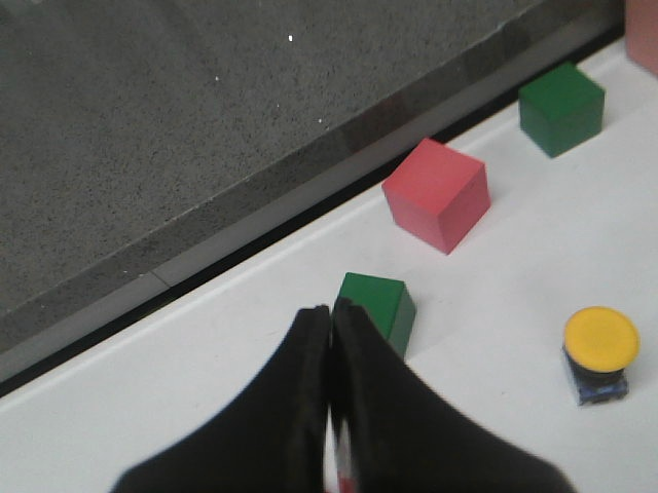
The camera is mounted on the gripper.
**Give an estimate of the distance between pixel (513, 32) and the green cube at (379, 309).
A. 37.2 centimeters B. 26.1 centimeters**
B. 26.1 centimeters

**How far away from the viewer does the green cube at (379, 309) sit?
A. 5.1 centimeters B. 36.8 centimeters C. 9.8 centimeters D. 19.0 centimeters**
B. 36.8 centimeters

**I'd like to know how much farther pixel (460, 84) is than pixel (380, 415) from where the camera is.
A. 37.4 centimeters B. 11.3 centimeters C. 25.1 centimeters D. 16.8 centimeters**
A. 37.4 centimeters

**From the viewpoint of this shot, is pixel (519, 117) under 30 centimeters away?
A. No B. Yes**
A. No

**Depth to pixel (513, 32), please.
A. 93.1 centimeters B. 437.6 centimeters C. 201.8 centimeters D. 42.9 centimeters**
D. 42.9 centimeters

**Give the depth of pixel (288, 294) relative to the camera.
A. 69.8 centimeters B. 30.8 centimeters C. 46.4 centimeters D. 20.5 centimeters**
C. 46.4 centimeters

